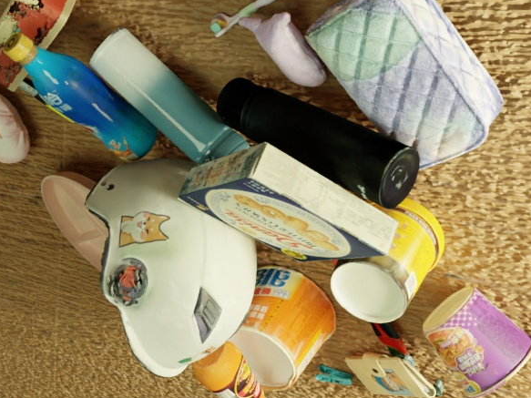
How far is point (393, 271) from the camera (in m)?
0.93
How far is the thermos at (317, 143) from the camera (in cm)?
91.7
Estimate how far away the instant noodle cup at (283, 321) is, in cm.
115.4
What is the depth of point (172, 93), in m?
0.96
